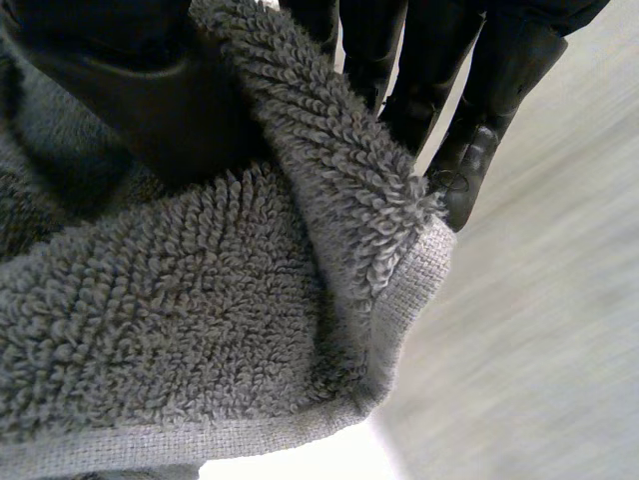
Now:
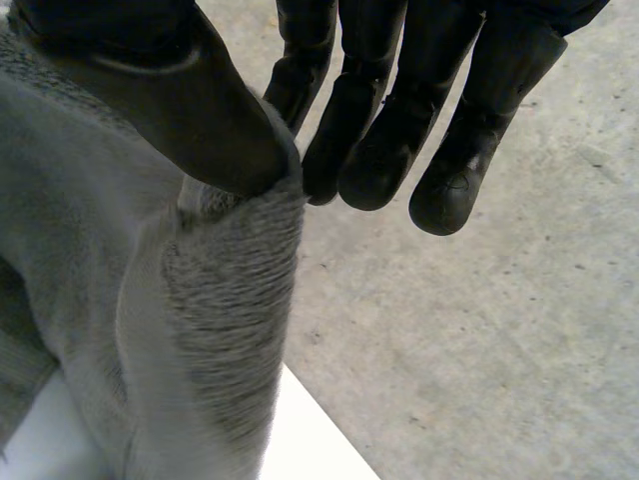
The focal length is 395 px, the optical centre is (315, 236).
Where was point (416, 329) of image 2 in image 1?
[543, 435]
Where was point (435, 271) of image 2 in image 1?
[581, 373]
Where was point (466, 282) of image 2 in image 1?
[623, 398]
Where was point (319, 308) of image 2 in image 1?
[428, 376]
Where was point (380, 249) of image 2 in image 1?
[514, 329]
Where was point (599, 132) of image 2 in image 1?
out of view
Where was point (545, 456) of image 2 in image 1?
out of view
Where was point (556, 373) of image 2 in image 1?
out of view
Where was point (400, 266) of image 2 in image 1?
[536, 355]
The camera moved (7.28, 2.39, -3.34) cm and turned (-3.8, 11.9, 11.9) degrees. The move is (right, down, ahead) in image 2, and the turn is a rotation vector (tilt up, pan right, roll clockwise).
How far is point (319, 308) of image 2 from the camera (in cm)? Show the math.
Match in image 1: (428, 376)
Lens distortion: small
Without the rotation = (428, 376) rotated by (3.8, -11.9, -11.9) degrees = (364, 326)
Shift in x = 364 − 319 = 45 px
Pixels from centre = 364 − 315 = 49 px
Depth = (focal length × move right − pixels from centre × move ahead) / shift = (395 × 7.28 − 49 × (-3.34)) / 45 = (2875.6 − (-163.66)) / 45 = 3039.26 / 45 = 67.5 cm
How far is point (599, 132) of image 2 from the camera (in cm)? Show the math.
Match in image 1: out of view, so can't triangulate
Depth by eye ≈ 55.9 cm
